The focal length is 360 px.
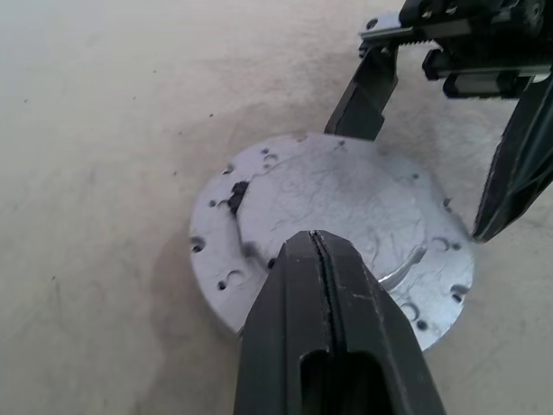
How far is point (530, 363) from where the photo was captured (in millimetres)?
121

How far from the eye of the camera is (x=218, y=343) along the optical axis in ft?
0.410

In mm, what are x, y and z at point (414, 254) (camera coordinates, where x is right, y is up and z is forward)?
(43, -15, 111)

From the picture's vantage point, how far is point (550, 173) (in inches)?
4.46

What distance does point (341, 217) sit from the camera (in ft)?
0.391

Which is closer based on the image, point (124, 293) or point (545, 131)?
point (545, 131)

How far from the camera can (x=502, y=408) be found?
0.112m

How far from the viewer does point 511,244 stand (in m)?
0.148

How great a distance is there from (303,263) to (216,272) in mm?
46

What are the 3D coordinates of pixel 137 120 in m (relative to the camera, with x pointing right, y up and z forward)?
(-0.075, 0.047, 0.194)

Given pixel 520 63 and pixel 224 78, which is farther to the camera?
pixel 224 78

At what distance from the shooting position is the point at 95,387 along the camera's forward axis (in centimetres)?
11.5

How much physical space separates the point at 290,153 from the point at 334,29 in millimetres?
164

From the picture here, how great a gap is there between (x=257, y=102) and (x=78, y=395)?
0.528 ft

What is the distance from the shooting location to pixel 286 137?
147 mm

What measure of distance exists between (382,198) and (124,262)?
0.103 metres

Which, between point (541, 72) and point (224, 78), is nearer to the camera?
point (541, 72)
